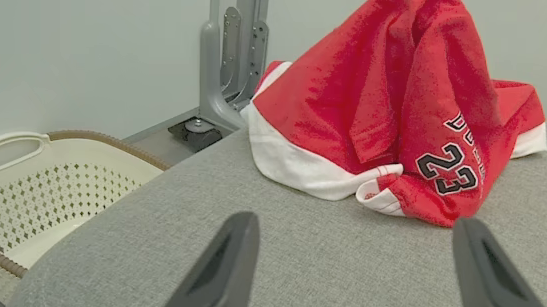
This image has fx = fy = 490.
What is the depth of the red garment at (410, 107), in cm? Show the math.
Real size ≈ 14.5 cm
Edge pixels: (308, 193), (483, 47)
Size in pixels = √((483 - 308)² + (193 - 47)²) = 228 px
Distance = focal length × real size / size in pixels = 490 × 14.5 / 228 = 31.2 cm
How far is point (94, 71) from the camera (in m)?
0.670
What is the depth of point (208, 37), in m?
0.830
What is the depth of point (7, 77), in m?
0.568
